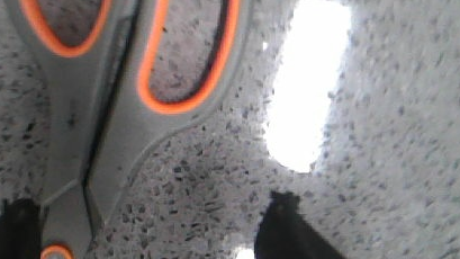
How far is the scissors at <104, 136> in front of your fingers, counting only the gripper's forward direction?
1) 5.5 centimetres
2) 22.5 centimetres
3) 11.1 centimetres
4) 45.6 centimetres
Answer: 1
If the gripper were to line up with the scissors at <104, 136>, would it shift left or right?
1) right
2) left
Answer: 2
